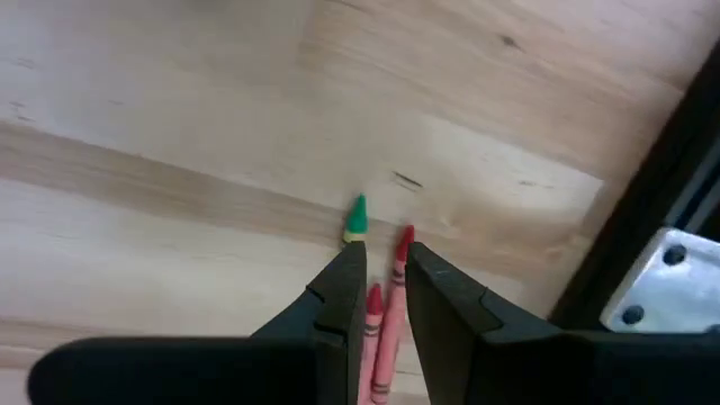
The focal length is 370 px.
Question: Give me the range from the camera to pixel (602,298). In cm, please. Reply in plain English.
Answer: The depth of pixel (602,298) is 16.2 centimetres.

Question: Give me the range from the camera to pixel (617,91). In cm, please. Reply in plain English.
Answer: The depth of pixel (617,91) is 14.0 centimetres.

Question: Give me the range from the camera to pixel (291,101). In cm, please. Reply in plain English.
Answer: The depth of pixel (291,101) is 12.5 centimetres.

